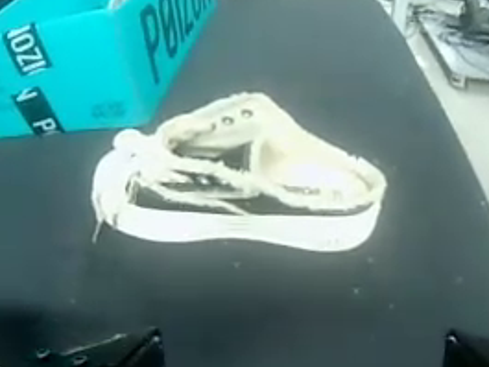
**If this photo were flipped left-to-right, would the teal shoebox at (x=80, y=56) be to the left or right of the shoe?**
Right.

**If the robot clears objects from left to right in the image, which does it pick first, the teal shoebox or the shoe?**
The teal shoebox.

